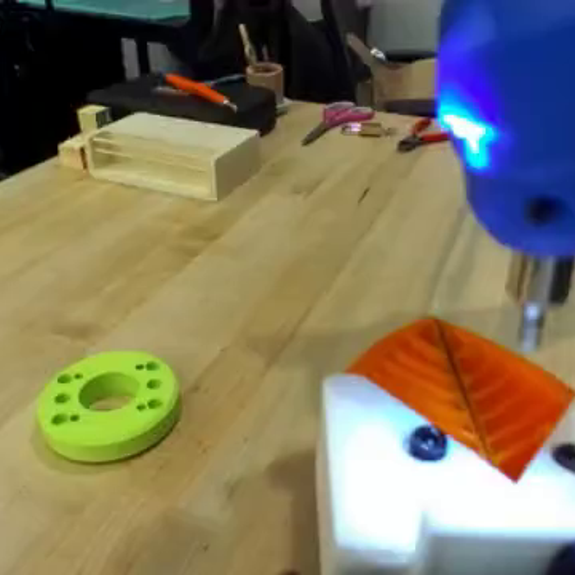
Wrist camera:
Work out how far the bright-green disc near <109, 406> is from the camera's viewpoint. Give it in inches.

15.3 in

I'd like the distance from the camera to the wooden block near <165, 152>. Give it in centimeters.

68.4 cm

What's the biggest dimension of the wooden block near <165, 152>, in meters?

0.215 m

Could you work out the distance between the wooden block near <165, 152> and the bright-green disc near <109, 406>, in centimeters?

38.2 cm

